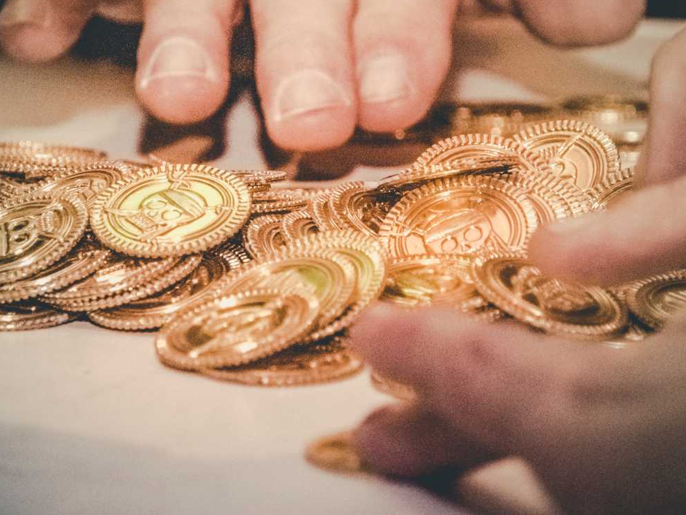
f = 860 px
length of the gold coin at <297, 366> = 3.3 cm
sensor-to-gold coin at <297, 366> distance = 18.0 cm
